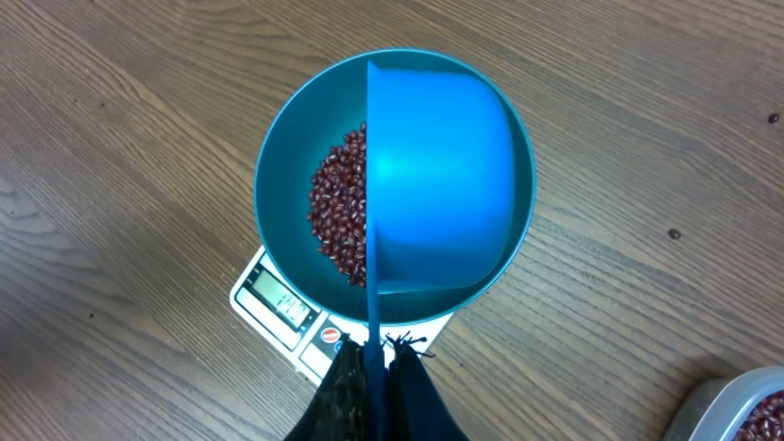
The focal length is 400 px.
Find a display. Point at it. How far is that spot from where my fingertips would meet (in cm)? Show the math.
Where the fingertips would meet: at (387, 364), depth ≈ 9.5 cm
Display: at (267, 287), depth ≈ 32.2 cm
Forward = object depth − fingertip depth = 32.2 − 9.5 = 22.7 cm
Right of the fingertips ≈ -9.8 cm
Down from the fingertips ≈ 2.1 cm
Distance = √(forward² + right² + down²) = √(22.7² + (-9.8)² + 2.1²) = 24.8 cm
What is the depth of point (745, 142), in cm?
30.2
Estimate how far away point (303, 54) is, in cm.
37.6
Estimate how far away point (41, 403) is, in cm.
35.4
